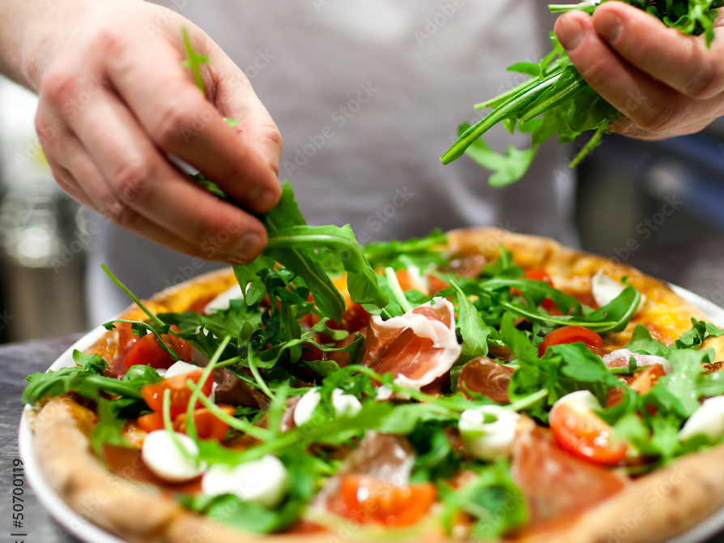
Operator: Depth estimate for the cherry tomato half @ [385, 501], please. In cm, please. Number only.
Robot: 42.4
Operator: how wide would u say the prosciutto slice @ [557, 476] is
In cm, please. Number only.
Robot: 4.0
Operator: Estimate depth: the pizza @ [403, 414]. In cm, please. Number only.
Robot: 46.4
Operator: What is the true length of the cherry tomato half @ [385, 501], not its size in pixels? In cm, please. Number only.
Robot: 3.4
